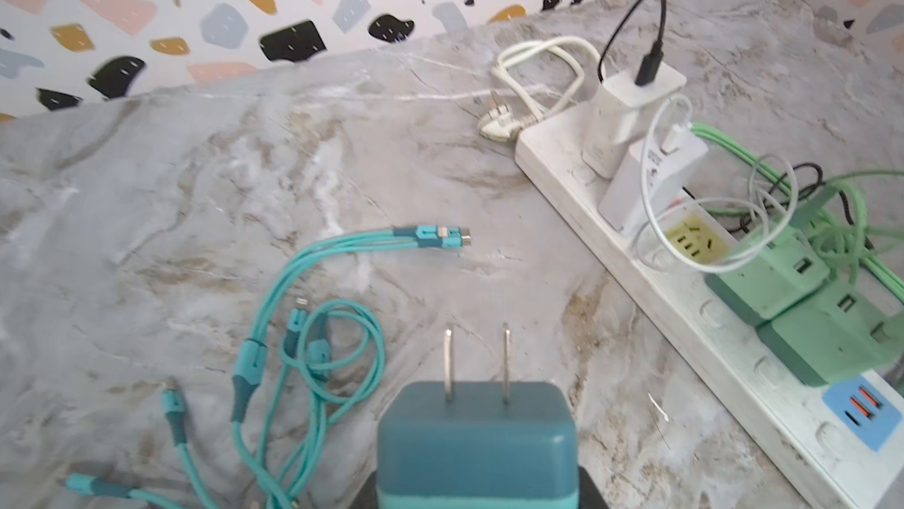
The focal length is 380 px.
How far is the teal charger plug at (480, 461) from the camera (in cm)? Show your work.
True span ≈ 3.9 cm
Edges: (377, 461), (577, 461)
Span in the image = 577 - 377 = 200 px
Depth = focal length * true span / span in the image = 380 * 3.9 / 200 = 7.4 cm
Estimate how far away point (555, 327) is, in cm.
25.5
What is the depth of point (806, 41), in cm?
44.7
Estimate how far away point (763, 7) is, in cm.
47.5
